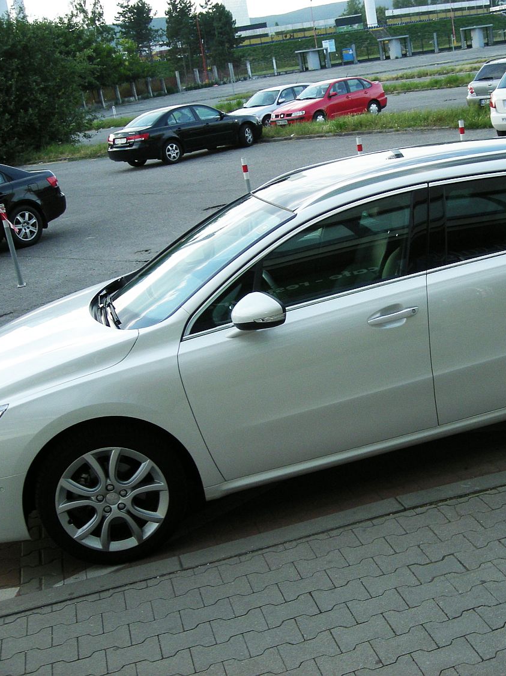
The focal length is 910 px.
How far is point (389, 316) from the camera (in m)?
4.157
